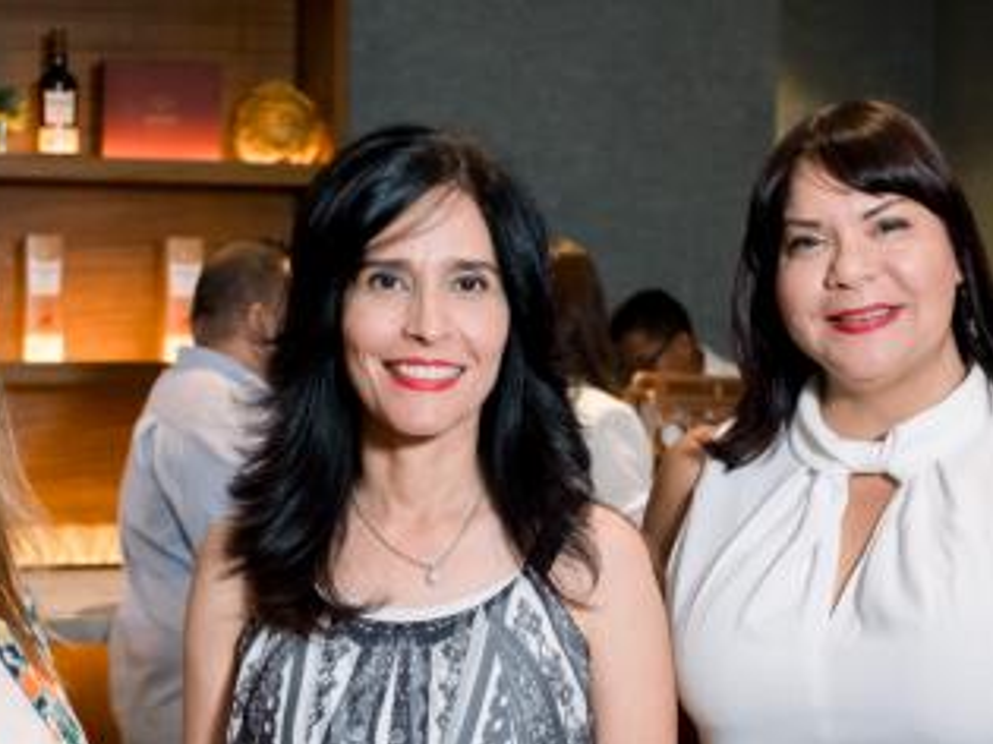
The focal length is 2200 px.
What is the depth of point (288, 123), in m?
5.598
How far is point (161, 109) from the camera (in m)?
5.617
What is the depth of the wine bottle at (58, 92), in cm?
555.9
